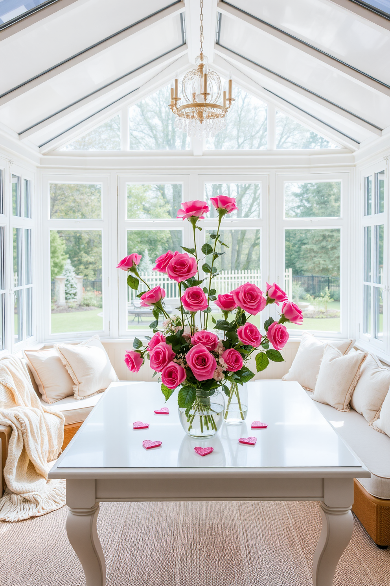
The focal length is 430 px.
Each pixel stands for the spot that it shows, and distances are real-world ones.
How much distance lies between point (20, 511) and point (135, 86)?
3.48m

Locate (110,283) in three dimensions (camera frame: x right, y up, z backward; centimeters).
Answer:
(-84, 10, -432)

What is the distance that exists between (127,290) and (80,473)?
9.64 ft

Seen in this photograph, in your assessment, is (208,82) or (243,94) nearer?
(208,82)

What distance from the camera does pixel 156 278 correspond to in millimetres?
4414

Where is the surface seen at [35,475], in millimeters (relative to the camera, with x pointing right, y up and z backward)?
(-1051, -1199, -2855)

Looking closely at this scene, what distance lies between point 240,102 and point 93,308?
2470 millimetres

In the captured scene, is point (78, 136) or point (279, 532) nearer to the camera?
point (279, 532)

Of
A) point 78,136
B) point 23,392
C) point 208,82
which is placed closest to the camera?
point 208,82

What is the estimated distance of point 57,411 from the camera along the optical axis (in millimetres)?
3186

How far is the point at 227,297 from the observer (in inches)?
63.9

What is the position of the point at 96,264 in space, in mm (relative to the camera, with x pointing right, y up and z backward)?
(-981, 280, -4324)

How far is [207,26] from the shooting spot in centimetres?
317

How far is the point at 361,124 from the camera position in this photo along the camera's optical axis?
3.44 m

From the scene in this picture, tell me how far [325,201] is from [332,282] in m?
0.80

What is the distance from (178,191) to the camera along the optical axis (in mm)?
4355

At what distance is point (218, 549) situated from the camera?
228cm

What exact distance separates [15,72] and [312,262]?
3.00 m

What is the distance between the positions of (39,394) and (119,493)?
7.30ft

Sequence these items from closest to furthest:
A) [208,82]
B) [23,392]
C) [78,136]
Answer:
1. [208,82]
2. [23,392]
3. [78,136]

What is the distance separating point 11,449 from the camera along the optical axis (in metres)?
2.72

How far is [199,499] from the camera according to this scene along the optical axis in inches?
62.5
